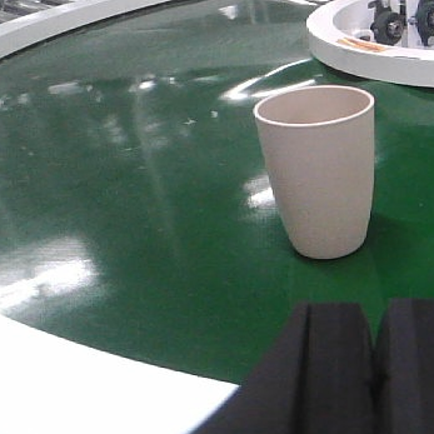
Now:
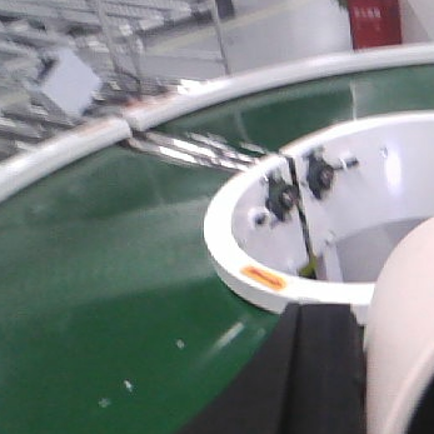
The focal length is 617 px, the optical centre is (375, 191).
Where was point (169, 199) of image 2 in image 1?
[277, 21]
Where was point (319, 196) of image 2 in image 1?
[426, 42]
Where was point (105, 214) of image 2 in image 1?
[213, 25]
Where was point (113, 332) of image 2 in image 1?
[206, 85]
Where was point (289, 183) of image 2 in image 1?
[397, 12]
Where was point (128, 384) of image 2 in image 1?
[215, 113]
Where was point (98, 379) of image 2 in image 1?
[186, 109]
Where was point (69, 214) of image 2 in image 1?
[180, 24]
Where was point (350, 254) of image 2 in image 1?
out of view
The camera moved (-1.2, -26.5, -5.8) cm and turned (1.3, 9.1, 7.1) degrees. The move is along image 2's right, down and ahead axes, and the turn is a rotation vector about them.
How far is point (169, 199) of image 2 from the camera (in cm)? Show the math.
Same point in image 1: (277, 21)
Lens distortion: small
With the camera's turn undone = (277, 21) rotated by (-1.3, -9.1, -7.1) degrees = (154, 49)
Disparity in y = 49 - 199 = -150 px
Pixels from centre = 49 - 191 = -142 px
Depth = (focal length * move down - pixels from centre * move ahead) / disparity = (617 * (-26.5) - (-142) * (-5.8)) / (-150) = (-16350.5 - 823.6) / (-150) = -17174.1 / (-150) = 114.5 cm
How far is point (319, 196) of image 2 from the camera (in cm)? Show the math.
Same point in image 1: (426, 42)
Lens distortion: small
With the camera's turn undone = (426, 42) rotated by (-1.3, -9.1, -7.1) degrees = (310, 57)
Disparity in y = 57 - 196 = -139 px
Pixels from centre = 57 - 191 = -134 px
Depth = (focal length * move down - pixels from centre * move ahead) / disparity = (617 * (-26.5) - (-134) * (-5.8)) / (-139) = (-16350.5 - 777.2) / (-139) = -17127.7 / (-139) = 123.2 cm
